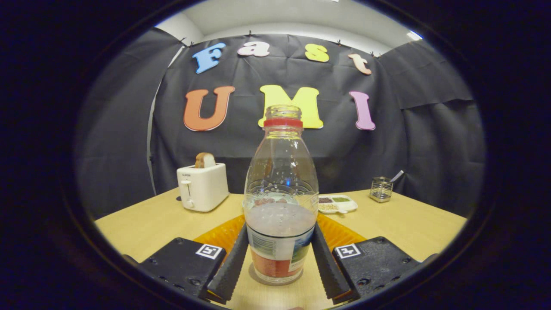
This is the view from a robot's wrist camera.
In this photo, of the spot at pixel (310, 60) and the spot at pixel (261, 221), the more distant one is the spot at pixel (310, 60).
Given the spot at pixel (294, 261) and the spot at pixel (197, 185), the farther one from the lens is the spot at pixel (197, 185).
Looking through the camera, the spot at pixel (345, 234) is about 88 mm away.
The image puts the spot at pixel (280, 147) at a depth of 100 mm.
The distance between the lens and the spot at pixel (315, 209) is 103 mm.
